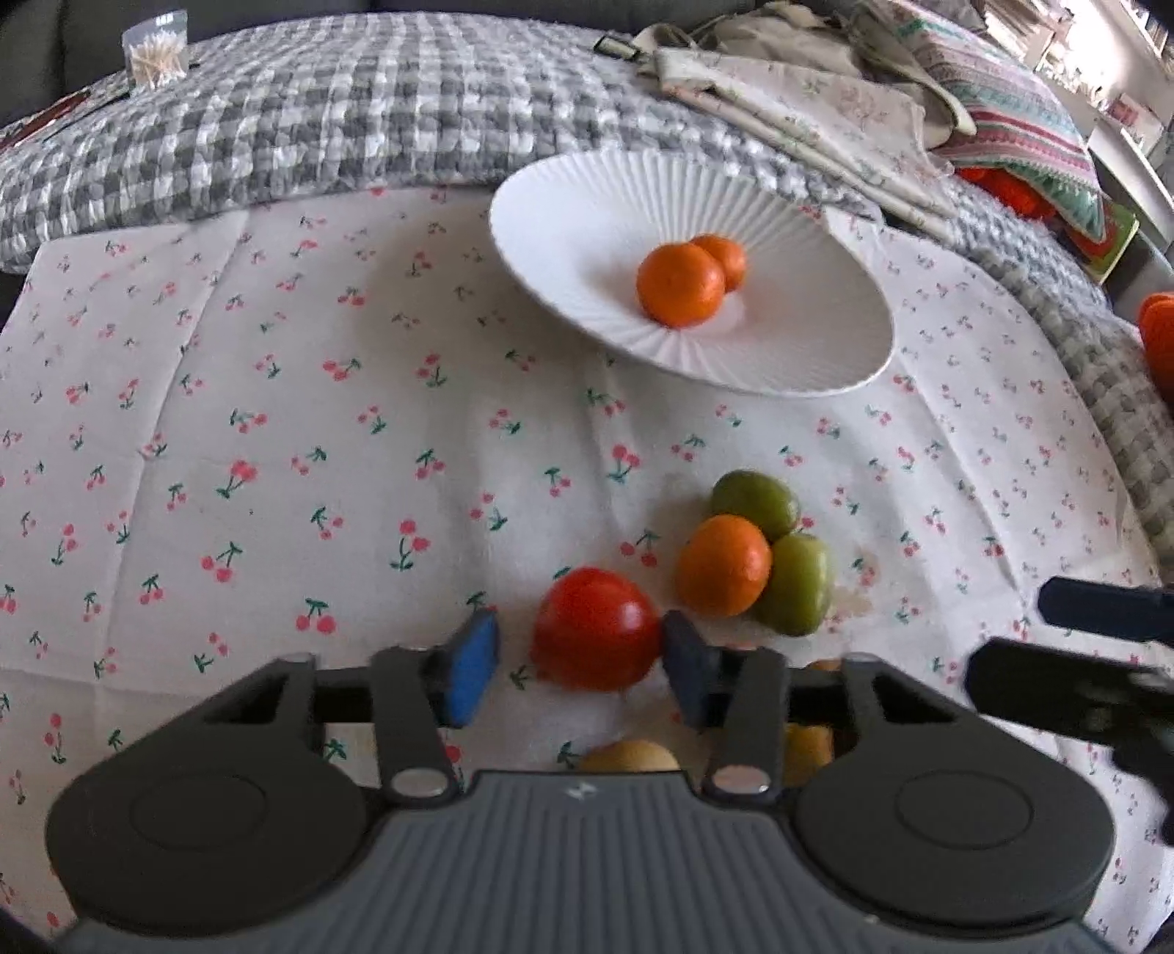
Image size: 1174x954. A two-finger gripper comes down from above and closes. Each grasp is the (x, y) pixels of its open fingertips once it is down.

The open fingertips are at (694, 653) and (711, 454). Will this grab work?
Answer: No

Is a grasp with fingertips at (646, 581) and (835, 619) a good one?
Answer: Yes

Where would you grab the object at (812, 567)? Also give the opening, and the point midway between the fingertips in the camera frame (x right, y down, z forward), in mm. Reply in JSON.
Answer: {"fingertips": [[649, 561], [834, 595]], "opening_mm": 73, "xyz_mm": [59, 30, 183]}

